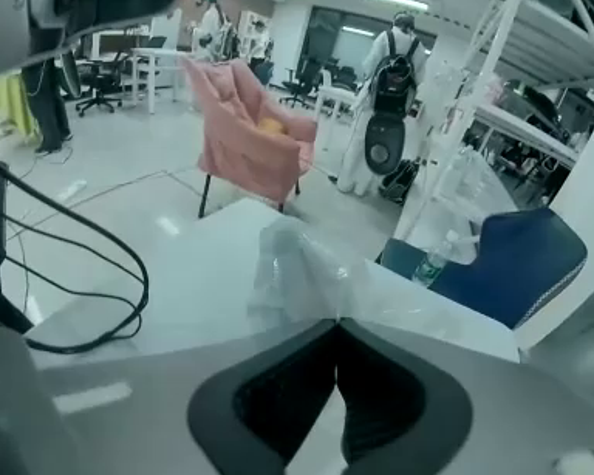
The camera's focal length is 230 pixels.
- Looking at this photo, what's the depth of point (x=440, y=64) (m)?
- 3.54 m
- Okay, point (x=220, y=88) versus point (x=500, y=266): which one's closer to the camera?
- point (x=500, y=266)
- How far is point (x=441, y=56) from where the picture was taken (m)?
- 3.45 m
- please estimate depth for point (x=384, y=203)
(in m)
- 2.08 m
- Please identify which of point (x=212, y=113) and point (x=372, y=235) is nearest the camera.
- point (x=212, y=113)
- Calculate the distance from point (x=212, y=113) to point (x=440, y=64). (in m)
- 5.21 m
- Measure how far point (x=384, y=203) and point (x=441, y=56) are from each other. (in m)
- 4.31 m
